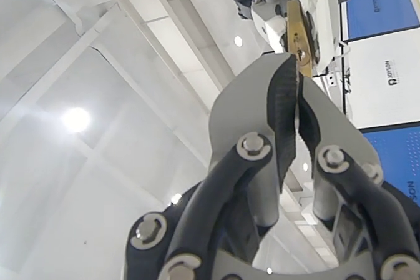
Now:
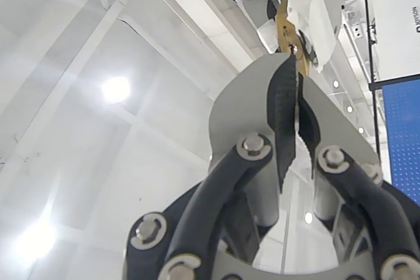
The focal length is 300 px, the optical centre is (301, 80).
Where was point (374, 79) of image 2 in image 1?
hidden
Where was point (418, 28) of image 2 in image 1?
[390, 81]
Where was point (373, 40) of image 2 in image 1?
[347, 90]
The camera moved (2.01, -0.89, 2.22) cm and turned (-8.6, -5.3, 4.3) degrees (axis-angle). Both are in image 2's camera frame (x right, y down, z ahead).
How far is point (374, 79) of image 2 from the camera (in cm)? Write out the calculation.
Match in image 1: hidden, so can't triangulate
Depth ≈ 294.2 cm
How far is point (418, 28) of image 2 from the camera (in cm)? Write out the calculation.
Match in image 1: (390, 81)
Lens distortion: small
Without the rotation = (390, 81) rotated by (8.6, 5.3, -4.3) degrees = (421, 27)
Parallax in x = 421 - 418 = 3 px, too small to triangulate
Depth ≈ 307.2 cm
